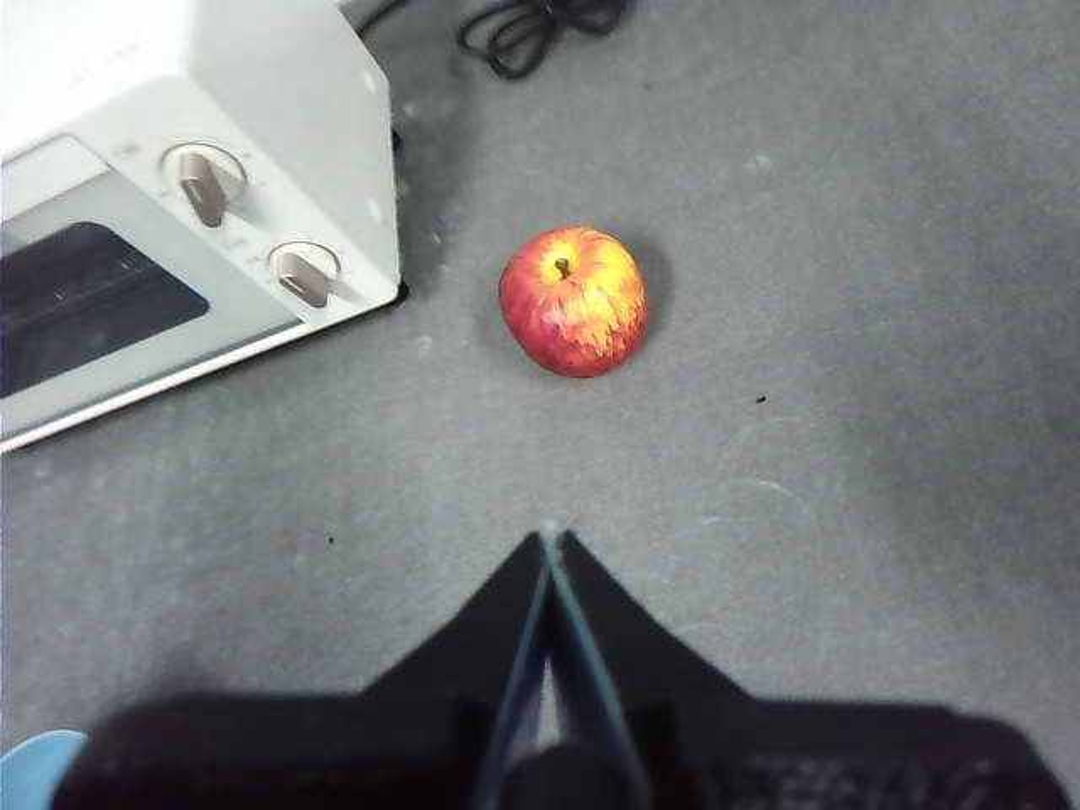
Input: Check whether the width of the apple is under 4.3 in.
Output: Yes.
Input: How far does the apple lie from the point of view of this shot? (Unit: inches)
Output: I'd estimate 14.5 in.
